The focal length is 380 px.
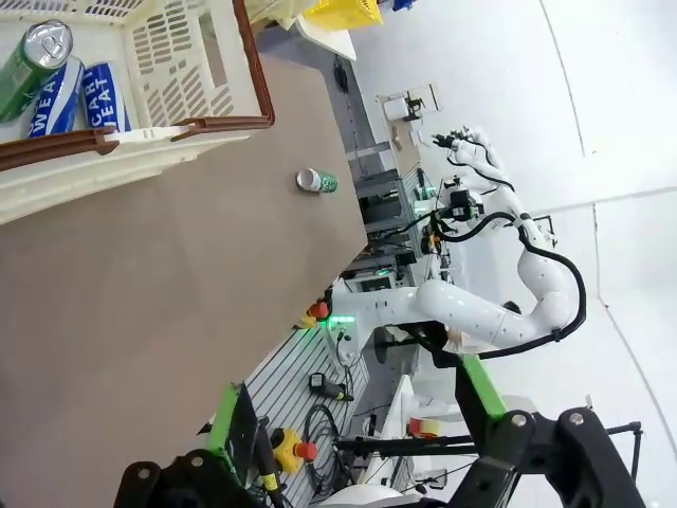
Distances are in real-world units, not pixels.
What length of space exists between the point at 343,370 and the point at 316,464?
1.115ft

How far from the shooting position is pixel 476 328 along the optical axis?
101.0 centimetres

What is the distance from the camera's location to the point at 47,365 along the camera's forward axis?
0.303m

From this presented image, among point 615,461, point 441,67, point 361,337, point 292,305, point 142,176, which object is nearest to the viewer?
point 615,461

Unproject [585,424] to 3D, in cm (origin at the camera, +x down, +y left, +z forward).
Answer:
(4.5, -7.2, 9.2)

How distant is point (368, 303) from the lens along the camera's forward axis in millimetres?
1162

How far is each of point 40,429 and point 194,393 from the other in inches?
9.55

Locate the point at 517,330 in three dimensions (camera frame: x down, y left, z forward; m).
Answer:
(0.156, -0.475, 0.972)

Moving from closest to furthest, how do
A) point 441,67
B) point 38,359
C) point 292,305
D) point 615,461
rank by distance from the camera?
point 615,461
point 38,359
point 292,305
point 441,67

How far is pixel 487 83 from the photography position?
12.990ft

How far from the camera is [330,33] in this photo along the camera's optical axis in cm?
131.1

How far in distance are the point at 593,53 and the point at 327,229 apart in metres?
4.383

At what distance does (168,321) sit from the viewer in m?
0.480

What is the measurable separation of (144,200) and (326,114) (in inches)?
31.71

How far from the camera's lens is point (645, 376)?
2.517 metres

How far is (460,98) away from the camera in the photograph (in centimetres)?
419.5

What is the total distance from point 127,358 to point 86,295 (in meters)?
0.093

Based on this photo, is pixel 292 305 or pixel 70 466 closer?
pixel 70 466

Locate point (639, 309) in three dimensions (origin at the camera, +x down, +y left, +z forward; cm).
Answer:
(41.1, -340.0, 349.0)

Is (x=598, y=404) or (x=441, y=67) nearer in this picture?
(x=598, y=404)

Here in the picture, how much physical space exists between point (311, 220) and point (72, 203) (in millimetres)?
614

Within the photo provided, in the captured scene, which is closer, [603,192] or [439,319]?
[439,319]

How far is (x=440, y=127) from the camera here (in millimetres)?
4470
